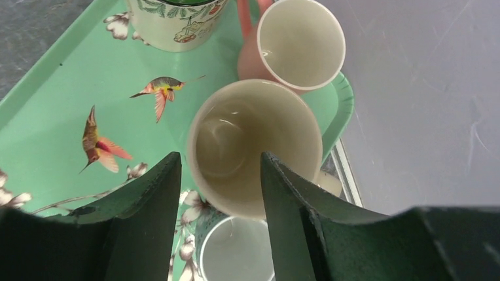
Suppose you trimmed away the left half of the picture. Would most of the mint floral tray at pixel column 19, row 160 remain? Answer in JSON.
=> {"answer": "no"}
For someone facing the lens head-on, which arm, left or right, would have to reach across their body to touch the mint floral tray at pixel column 19, row 160? Answer in JSON.
=> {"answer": "left"}
